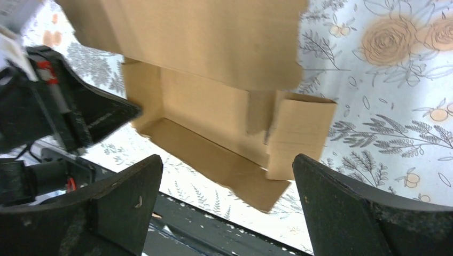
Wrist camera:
the box near (236, 130) lateral side relative to the gripper	right
fingers to the box near (236, 130) forward along the gripper's axis	9 cm
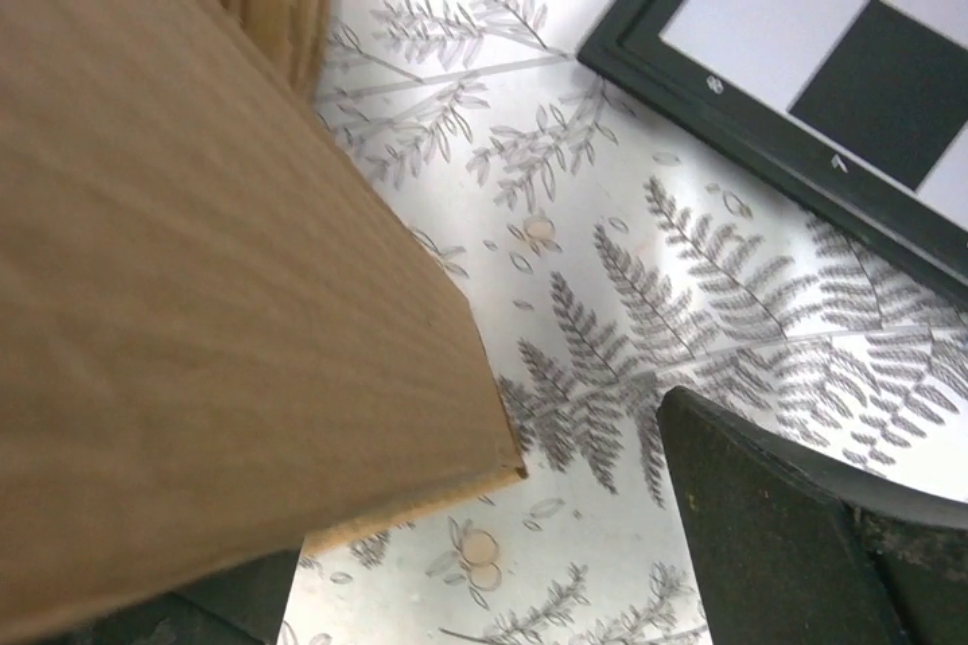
the chessboard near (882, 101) lateral side relative to the gripper	right
fingers to the chessboard forward along the gripper's axis	5 cm
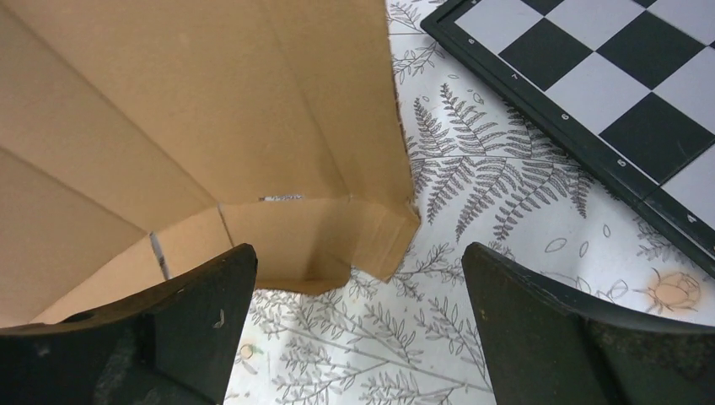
the chessboard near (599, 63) lateral side relative to the gripper	right
fingers to the chessboard forward along the gripper's axis	10 cm
